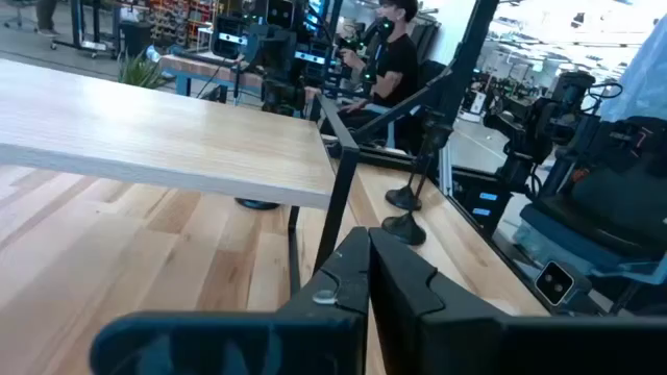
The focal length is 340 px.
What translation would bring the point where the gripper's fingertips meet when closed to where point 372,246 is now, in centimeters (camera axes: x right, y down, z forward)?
(0.0, -0.4, -2.0)

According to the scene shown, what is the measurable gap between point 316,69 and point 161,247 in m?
0.363

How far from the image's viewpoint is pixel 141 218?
1.252 feet

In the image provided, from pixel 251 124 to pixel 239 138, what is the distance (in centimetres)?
4.4

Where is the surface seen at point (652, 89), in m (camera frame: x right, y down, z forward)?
(0.886, -0.283, 0.933)

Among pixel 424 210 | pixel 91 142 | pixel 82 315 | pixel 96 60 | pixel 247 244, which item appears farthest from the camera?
pixel 96 60

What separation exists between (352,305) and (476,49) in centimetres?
77.7

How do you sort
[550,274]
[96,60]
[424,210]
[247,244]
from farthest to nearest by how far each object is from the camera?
[96,60] > [424,210] > [550,274] > [247,244]

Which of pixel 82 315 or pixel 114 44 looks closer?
pixel 82 315

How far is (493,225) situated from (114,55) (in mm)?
5322

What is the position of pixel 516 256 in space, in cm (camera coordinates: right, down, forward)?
(28.4, 10.4, 52.6)

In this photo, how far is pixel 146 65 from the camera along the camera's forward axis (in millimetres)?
623

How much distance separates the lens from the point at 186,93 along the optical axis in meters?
1.694

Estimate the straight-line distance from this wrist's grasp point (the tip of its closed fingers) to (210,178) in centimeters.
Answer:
13.1

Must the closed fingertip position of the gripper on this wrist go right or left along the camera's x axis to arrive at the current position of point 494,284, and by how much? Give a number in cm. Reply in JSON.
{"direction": "right", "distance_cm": 19.5}

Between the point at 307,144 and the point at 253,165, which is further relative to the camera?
the point at 307,144

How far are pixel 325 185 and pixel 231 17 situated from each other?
0.426 meters

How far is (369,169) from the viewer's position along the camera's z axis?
72.6 cm

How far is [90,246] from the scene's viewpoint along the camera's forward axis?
32.7cm

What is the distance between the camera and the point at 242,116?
1.088 ft

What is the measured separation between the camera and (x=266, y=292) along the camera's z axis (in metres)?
0.328

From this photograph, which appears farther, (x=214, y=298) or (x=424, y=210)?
(x=424, y=210)

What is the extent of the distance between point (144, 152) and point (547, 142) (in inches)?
34.20

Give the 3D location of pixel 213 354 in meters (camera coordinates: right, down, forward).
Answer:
(-0.013, 0.018, 0.036)

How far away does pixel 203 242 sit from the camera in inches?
14.75

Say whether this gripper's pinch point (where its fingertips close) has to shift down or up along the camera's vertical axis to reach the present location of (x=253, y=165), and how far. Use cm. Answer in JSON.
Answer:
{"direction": "up", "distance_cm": 3.6}

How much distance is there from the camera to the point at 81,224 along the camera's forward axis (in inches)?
13.75
